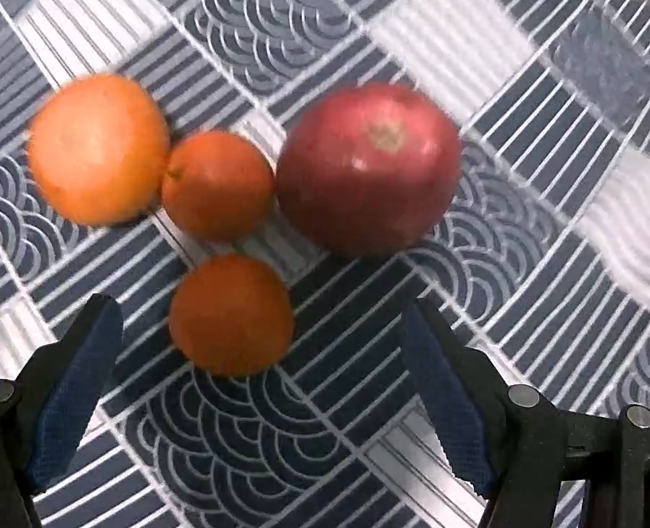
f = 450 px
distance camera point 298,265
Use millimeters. 194
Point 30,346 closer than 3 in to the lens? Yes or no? No
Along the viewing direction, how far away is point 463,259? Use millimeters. 196
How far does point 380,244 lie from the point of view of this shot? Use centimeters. 16.7
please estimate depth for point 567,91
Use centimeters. 21.6
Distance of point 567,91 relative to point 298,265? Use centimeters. 18.1
